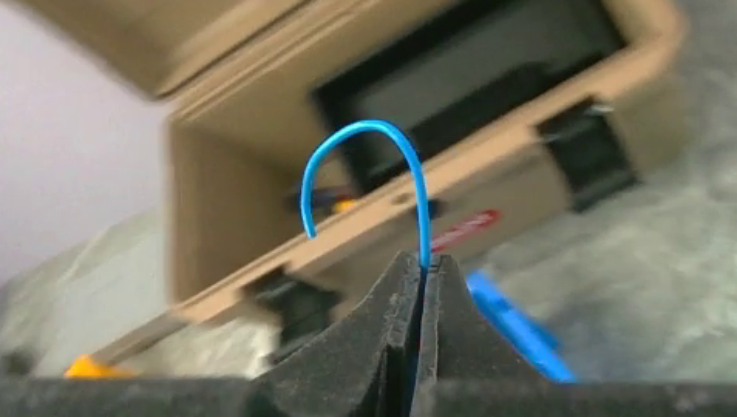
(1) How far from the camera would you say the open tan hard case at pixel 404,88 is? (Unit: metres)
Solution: 0.651 m
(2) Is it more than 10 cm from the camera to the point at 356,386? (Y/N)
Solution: N
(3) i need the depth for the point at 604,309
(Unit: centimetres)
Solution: 53.7 cm
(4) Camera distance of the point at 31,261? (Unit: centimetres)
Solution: 105.1 cm
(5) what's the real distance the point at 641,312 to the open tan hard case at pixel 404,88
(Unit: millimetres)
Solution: 303 mm
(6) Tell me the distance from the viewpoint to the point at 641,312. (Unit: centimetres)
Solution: 51.9 cm
